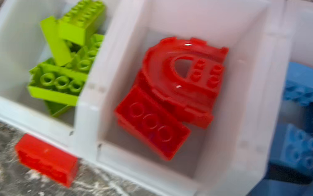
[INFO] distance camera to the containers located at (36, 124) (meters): 0.187
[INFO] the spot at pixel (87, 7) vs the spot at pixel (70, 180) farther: spot at pixel (87, 7)
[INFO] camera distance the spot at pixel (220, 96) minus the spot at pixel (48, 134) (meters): 0.045
